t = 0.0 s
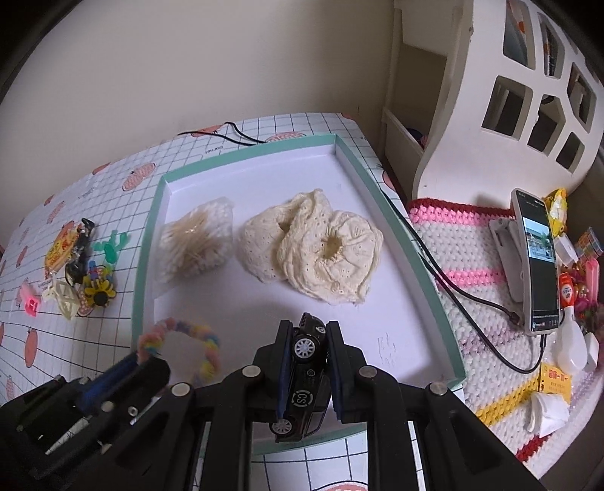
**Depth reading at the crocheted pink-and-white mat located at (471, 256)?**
8.1 in

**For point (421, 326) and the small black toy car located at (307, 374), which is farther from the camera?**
point (421, 326)

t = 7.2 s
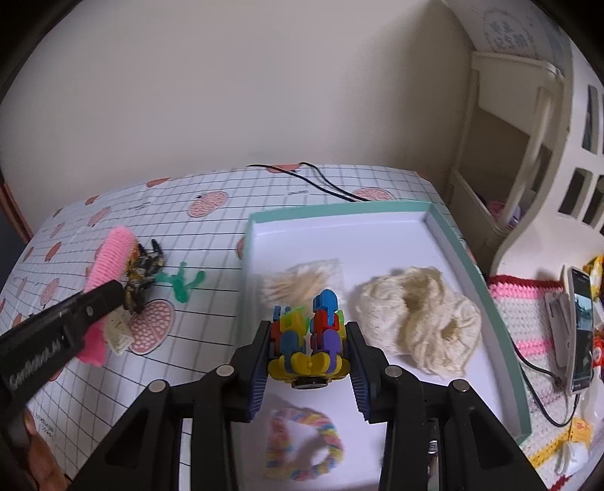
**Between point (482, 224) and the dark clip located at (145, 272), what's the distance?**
18.8 in

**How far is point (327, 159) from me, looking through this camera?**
16.6 in

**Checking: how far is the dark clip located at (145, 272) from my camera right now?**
8.4 in

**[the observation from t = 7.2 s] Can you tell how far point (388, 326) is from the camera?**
6.3 in

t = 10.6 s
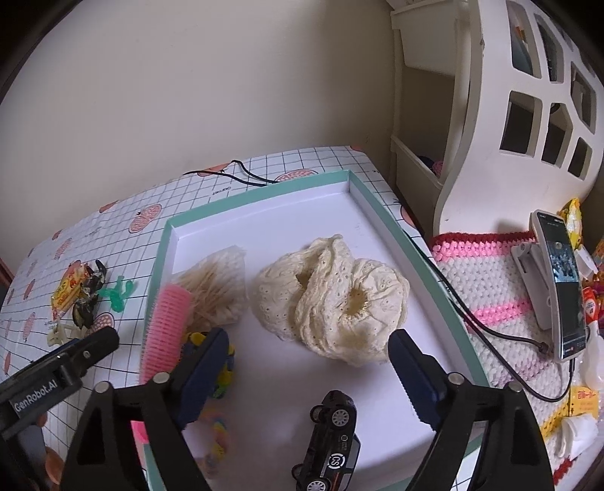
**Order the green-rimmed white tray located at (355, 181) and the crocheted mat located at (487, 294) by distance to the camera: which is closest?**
the crocheted mat

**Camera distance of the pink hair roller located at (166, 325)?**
4.7 in

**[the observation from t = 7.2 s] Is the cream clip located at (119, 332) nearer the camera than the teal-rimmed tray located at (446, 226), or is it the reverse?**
the cream clip

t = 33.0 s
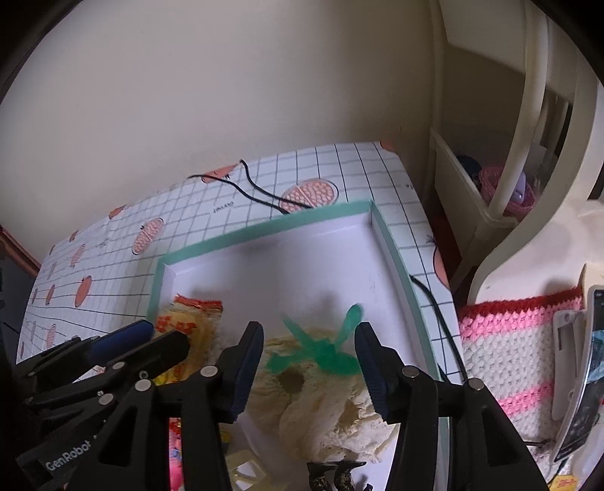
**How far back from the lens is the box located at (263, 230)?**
8.1 in

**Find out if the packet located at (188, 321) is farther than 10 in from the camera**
no

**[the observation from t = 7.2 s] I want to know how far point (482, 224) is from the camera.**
11.6 in

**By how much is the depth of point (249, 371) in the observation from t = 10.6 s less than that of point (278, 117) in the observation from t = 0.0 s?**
7.8 in

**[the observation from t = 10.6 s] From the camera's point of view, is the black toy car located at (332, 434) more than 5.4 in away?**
no

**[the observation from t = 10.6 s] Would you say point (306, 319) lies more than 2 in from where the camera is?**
yes

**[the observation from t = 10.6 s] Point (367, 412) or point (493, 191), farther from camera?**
point (493, 191)

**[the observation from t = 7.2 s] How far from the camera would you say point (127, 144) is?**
14.7 in

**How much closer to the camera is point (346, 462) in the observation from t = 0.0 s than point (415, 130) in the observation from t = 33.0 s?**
7.3 in

